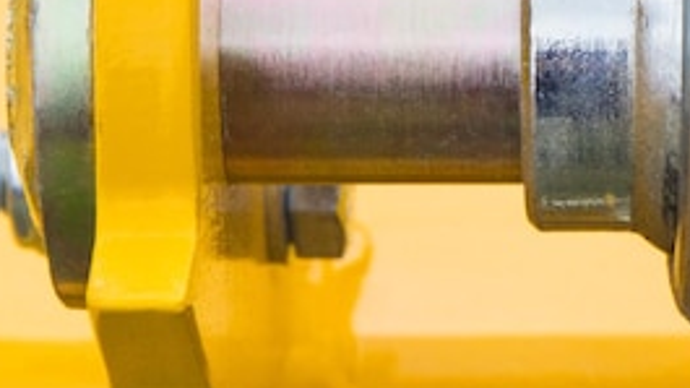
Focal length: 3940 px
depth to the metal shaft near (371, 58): 0.403 m
